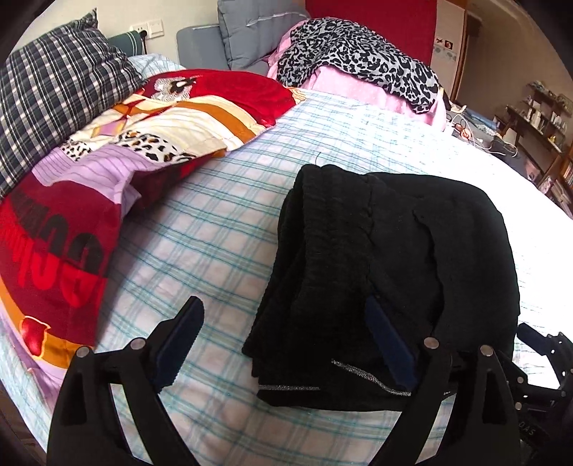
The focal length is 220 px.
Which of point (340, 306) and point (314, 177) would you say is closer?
point (340, 306)

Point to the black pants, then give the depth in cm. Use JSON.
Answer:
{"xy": [387, 272], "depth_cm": 13.2}

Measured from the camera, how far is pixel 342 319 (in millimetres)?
116

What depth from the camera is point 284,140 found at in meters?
0.342

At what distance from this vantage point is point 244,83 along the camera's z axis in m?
0.362

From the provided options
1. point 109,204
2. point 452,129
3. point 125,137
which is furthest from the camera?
point 452,129

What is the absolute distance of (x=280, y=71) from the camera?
817 millimetres

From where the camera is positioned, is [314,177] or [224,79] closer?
[314,177]

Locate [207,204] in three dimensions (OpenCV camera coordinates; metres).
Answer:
(-0.088, -0.037, 0.242)

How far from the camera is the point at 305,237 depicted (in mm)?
129

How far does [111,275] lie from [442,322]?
0.969ft

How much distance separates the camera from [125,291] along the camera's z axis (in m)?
0.168

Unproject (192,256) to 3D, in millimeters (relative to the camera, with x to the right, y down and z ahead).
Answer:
(-88, 19, 201)

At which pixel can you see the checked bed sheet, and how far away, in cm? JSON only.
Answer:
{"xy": [222, 229], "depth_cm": 22.1}

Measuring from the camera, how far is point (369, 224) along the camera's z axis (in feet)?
0.476

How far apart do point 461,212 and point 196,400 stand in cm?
28.3

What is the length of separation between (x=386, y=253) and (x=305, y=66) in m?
1.056

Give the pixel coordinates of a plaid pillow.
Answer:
(47, 97)

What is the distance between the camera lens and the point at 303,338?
0.118m

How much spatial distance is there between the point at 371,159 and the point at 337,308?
0.300 meters
